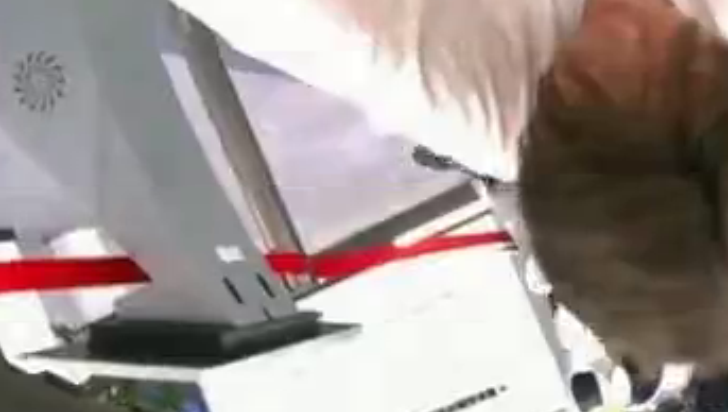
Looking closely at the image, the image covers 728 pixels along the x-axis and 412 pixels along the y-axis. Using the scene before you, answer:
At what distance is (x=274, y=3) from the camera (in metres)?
0.656

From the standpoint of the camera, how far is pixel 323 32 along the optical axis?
0.672 metres

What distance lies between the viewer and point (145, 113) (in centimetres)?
149.4

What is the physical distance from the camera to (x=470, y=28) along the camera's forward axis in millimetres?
692

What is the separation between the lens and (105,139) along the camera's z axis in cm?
144.3

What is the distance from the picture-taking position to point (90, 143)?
1.456m

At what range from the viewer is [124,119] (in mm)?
1450

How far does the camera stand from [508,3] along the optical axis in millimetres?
688

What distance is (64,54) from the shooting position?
4.851ft
